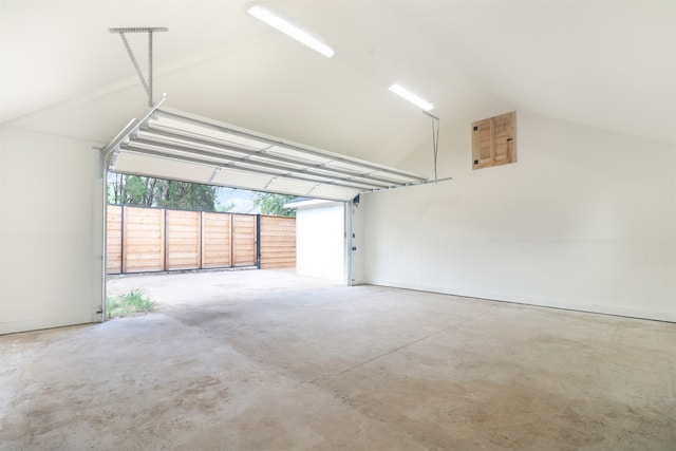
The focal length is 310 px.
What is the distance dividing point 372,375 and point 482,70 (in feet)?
13.8

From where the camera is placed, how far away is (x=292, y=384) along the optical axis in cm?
238

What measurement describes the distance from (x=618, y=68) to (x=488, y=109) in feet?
9.10

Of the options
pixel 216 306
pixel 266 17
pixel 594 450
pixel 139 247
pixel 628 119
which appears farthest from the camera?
pixel 139 247

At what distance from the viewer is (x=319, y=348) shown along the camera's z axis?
10.6ft

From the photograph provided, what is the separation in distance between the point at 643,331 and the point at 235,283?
7.58 metres

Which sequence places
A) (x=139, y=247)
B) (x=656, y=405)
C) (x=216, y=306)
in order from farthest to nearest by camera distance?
(x=139, y=247) > (x=216, y=306) > (x=656, y=405)

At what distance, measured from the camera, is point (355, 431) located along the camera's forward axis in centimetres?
179

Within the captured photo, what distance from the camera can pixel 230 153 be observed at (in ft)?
14.9

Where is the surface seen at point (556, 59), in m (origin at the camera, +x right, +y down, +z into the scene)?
(2.30, -1.75, 3.29)

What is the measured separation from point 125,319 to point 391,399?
13.4ft

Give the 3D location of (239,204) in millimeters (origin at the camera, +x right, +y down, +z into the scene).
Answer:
(-7913, -1693, 25031)

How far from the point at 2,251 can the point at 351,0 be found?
4.88 meters

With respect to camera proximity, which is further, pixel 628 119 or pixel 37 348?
pixel 628 119

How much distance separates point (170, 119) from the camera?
10.3 feet

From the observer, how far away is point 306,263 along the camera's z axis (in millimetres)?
10352

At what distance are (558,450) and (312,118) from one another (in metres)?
5.03

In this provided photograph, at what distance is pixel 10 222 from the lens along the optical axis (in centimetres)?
367

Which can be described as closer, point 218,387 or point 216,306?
point 218,387

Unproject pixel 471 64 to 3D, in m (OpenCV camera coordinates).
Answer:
(1.83, -2.20, 4.29)

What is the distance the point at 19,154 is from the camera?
147 inches

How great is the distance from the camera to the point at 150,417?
1.93m

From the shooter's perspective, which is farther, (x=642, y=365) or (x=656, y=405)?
(x=642, y=365)
